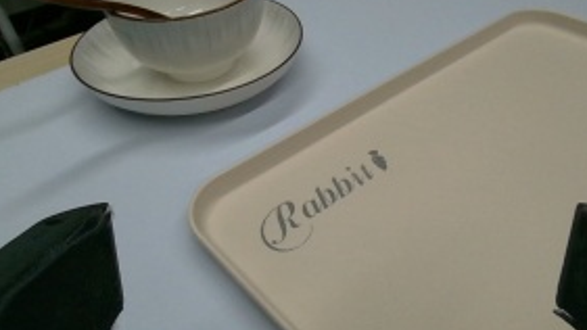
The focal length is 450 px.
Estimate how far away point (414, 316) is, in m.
0.216
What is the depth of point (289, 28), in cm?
36.9
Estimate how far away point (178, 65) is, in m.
0.315
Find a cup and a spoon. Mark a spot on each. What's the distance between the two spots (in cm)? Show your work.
Cup: pixel (189, 46), depth ≈ 30.0 cm
Spoon: pixel (92, 5), depth ≈ 28.4 cm
Difference across the image ≈ 6.0 cm
Depth difference = 30.0 − 28.4 = 1.6 cm
Distance = √(difference across the image² + depth difference²) = √(6.0² + 1.6²) = 6.2 cm
